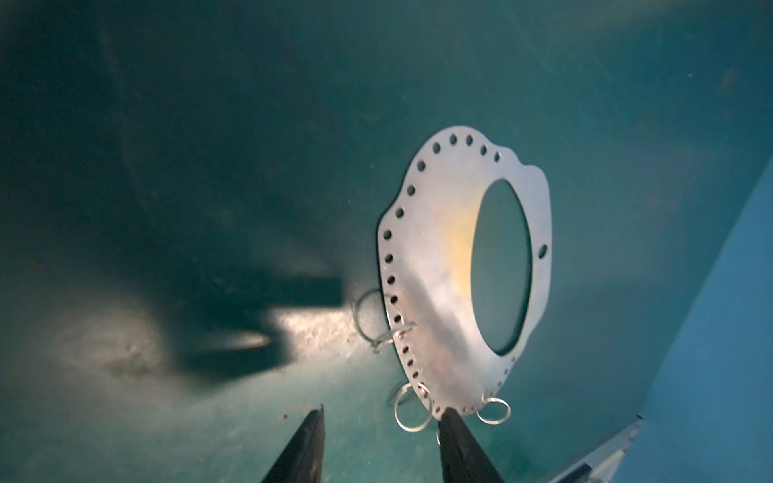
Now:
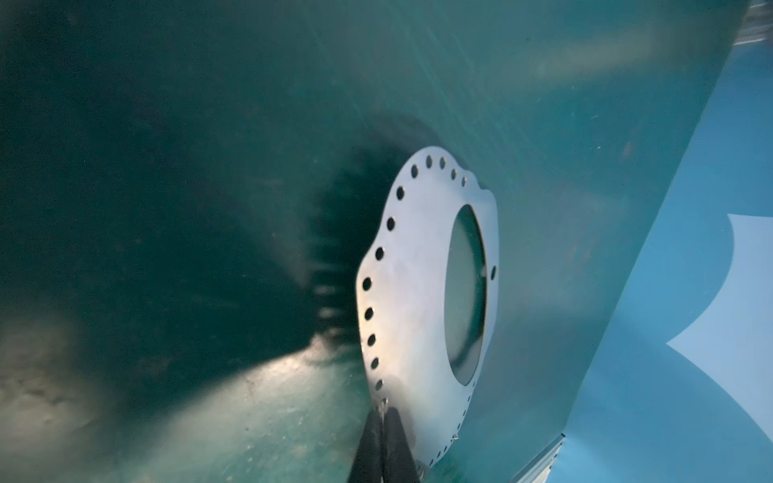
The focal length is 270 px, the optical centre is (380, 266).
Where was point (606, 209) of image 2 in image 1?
[698, 152]
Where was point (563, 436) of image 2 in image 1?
[639, 418]
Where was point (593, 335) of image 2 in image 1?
[678, 304]
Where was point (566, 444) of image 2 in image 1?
[643, 427]
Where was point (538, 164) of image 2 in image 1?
[616, 97]
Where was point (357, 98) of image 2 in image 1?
[439, 34]
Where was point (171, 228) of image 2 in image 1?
[301, 155]
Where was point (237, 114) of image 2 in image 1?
[347, 55]
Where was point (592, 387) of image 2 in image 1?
[675, 365]
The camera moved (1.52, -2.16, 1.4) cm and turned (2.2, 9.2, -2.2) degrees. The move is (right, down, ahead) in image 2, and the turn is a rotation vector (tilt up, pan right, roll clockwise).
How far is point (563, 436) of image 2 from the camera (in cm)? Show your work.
Same point in image 1: (639, 418)
Lens distortion: small, but non-square pixels can throw off triangulation
Depth: about 54.6 cm
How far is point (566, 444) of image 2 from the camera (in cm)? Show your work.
Same point in image 1: (643, 427)
Lens distortion: small, but non-square pixels can throw off triangulation
Depth: about 54.5 cm
